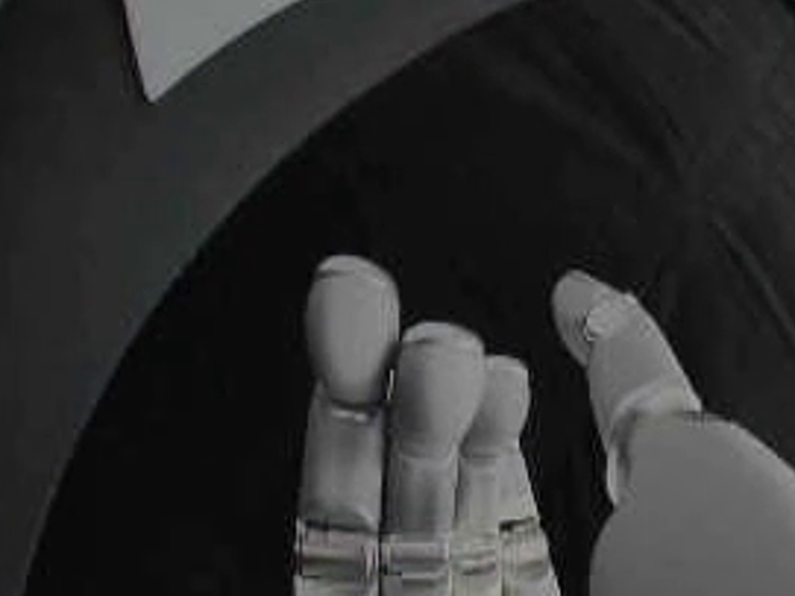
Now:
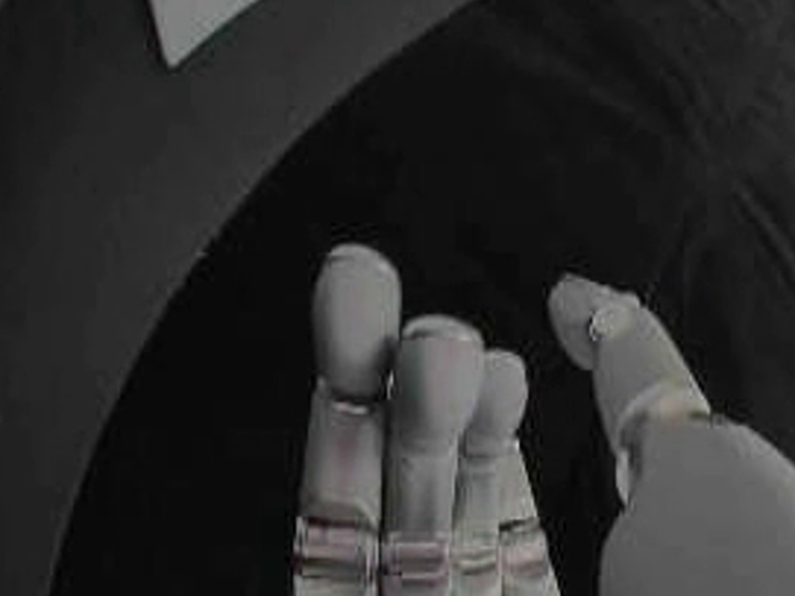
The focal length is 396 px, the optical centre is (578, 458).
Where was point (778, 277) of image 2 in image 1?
[757, 309]
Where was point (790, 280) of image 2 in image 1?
[769, 312]
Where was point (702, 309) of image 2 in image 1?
[680, 338]
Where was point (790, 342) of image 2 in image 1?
[767, 372]
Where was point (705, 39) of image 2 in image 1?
[693, 72]
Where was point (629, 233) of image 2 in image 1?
[609, 261]
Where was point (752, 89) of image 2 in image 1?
[738, 123]
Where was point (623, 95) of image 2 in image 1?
[609, 125]
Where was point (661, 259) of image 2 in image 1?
[640, 288]
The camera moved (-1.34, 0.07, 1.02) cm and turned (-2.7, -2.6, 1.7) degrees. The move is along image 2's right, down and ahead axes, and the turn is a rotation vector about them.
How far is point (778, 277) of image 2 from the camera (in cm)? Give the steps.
Same point in image 1: (757, 309)
Lens distortion: too large to triangulate
Depth: about 96.7 cm
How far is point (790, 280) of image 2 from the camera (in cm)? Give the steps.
Same point in image 1: (769, 312)
Lens distortion: too large to triangulate
Depth: about 99.2 cm
